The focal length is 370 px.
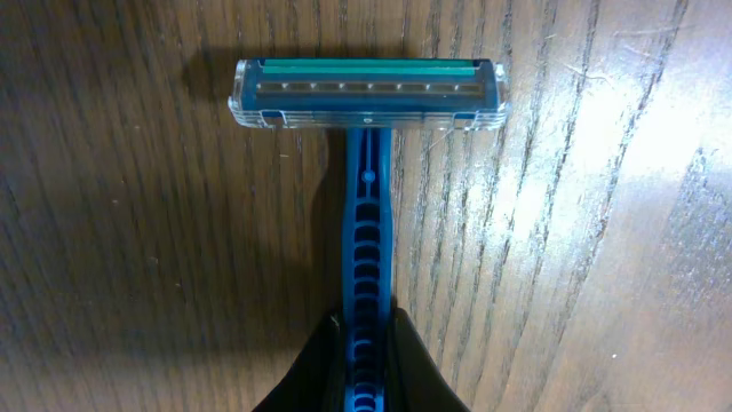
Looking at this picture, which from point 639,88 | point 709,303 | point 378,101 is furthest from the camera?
point 709,303

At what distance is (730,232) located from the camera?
0.094 meters

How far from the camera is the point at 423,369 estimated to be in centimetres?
6.3

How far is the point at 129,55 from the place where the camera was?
0.070m

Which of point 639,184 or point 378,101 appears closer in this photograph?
point 378,101

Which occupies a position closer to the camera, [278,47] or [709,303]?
[278,47]

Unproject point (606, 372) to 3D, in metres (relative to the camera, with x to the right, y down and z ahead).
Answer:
(0.073, 0.050, 0.110)

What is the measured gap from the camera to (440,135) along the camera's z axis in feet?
0.261

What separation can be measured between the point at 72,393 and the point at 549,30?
0.484 ft

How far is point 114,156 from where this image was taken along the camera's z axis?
77 mm

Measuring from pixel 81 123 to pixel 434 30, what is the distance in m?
0.073

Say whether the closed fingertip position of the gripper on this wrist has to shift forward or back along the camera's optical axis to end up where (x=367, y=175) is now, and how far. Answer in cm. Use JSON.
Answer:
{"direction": "back", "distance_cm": 2.4}

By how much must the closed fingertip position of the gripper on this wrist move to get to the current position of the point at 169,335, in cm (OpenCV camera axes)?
(-5.0, -0.1, 0.1)

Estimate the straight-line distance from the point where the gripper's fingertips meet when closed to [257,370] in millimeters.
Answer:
31

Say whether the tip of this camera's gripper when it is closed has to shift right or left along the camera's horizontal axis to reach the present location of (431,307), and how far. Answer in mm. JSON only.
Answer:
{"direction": "right", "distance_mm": 18}

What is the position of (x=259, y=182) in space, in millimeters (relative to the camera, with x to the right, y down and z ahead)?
(-23, -5, 81)

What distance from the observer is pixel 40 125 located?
0.074 metres

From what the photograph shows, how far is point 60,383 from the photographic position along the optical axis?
0.099 meters

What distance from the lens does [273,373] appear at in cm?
10.1

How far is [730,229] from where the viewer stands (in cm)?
9.3

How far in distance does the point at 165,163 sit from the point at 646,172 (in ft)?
0.355

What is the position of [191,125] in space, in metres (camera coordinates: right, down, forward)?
(-0.035, -0.016, 0.075)

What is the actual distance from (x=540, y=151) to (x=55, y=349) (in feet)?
0.424

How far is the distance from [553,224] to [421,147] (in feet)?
0.127

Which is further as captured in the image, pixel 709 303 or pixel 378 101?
pixel 709 303

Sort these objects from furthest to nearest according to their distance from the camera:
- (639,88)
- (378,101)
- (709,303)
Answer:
1. (709,303)
2. (639,88)
3. (378,101)

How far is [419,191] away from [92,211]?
7.3 centimetres
